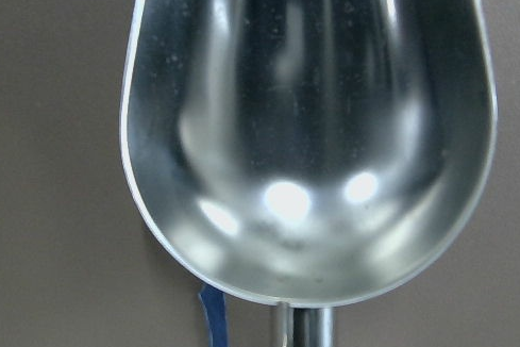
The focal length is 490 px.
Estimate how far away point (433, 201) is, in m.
0.146
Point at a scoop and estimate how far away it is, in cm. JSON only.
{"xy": [307, 114], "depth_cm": 14.8}
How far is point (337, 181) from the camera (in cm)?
14.7
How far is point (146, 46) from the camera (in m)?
0.145
